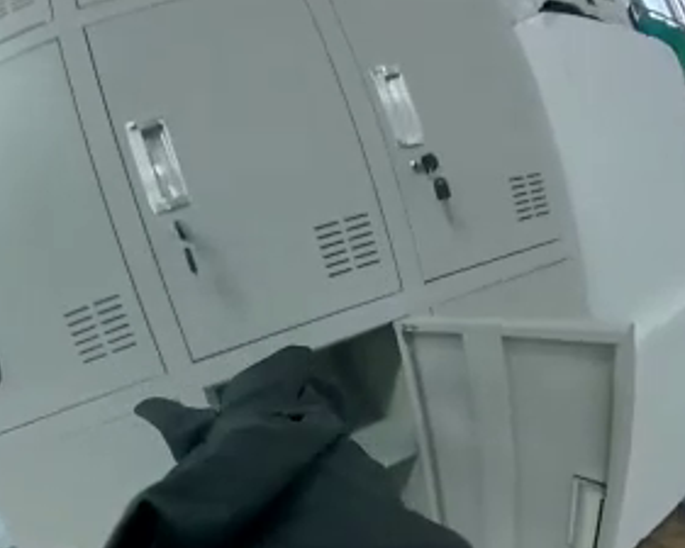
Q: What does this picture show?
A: It shows a tilted close-up of light grey metal lockers with handles, keys and vent slots, with a dark piece of fabric in front of one of the compartments.
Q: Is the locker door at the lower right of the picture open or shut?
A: The locker door at the lower right is open.
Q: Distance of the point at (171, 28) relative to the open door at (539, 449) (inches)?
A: 23.1 in
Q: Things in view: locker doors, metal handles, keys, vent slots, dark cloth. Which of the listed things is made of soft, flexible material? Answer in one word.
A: Cloth
